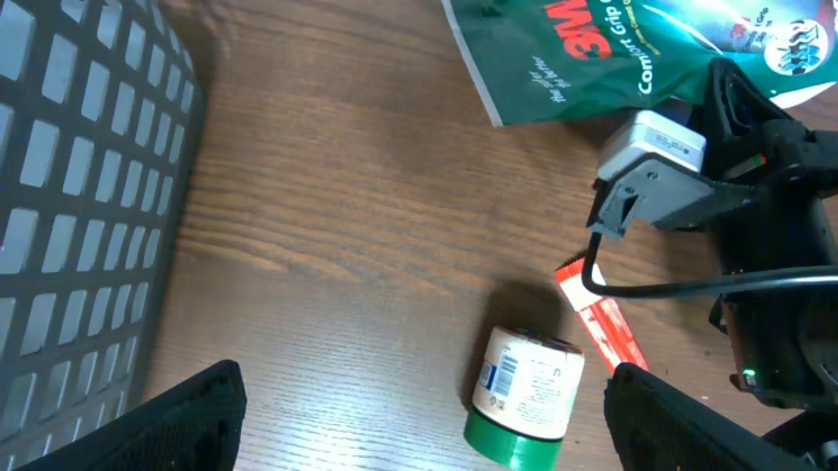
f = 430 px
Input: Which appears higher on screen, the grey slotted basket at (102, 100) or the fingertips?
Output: In the 2D image, the grey slotted basket at (102, 100) appears higher than the fingertips.
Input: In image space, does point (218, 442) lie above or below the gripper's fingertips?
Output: In the photo, point (218, 442) is below the gripper's fingertips.
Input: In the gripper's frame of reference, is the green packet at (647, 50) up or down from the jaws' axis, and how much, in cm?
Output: The gripper should go 6.1 cm up.
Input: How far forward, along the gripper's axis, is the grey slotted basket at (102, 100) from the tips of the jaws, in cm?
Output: 13.9 cm or so.
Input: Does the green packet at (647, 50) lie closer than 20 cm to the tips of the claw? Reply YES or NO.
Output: NO
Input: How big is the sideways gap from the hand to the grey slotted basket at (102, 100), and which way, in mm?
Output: About 153 mm to the left.
